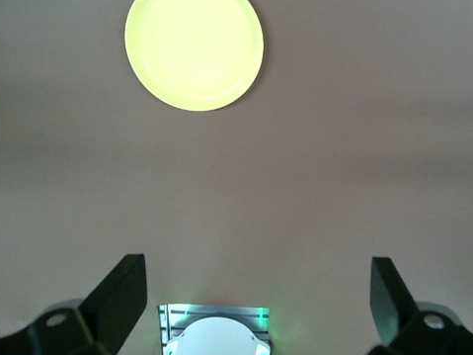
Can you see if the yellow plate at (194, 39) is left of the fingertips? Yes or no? Yes
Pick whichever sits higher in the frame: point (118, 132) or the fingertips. Point (118, 132)
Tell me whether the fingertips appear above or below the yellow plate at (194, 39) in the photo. Below
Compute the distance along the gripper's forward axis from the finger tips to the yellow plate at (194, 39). 15.0 inches
